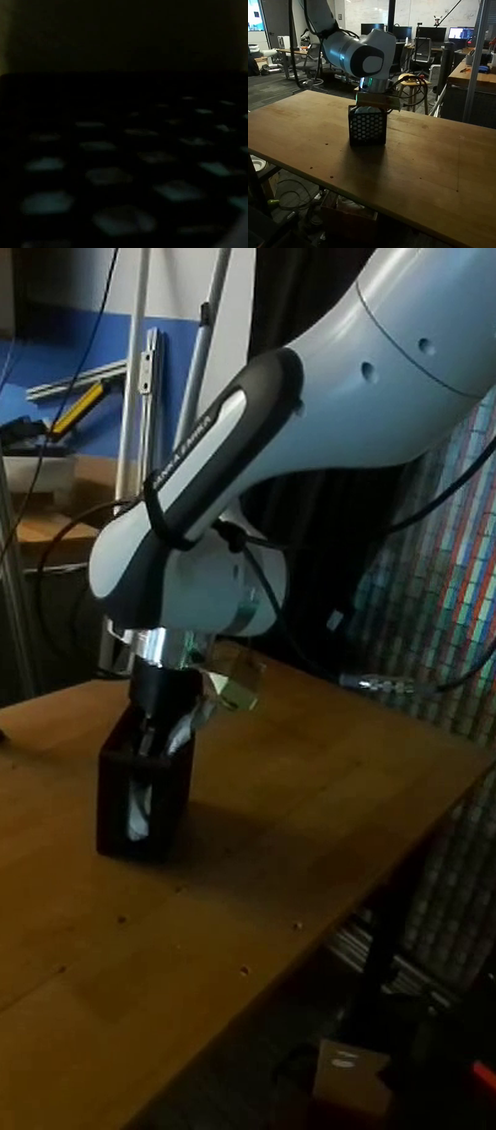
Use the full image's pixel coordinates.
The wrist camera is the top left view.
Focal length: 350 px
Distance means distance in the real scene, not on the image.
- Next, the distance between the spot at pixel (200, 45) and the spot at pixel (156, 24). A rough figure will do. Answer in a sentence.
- The distance of the spot at pixel (200, 45) from the spot at pixel (156, 24) is about 0.03 metres.
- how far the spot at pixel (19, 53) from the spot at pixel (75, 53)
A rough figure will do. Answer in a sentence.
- distance from the spot at pixel (19, 53) to the spot at pixel (75, 53) is roughly 0.03 metres
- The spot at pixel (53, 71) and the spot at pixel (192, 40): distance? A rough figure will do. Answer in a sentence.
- The estimated distance from the spot at pixel (192, 40) to the spot at pixel (53, 71) is 0.07 metres.
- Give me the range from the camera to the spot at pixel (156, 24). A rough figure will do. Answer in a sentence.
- Seen from the camera, the spot at pixel (156, 24) lies at a depth of 0.18 metres.
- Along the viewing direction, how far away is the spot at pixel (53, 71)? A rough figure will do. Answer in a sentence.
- The estimated depth of the spot at pixel (53, 71) from the camera is 0.18 metres.
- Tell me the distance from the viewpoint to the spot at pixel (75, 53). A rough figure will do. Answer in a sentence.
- In this image, the depth of the spot at pixel (75, 53) is roughly 0.18 metres.
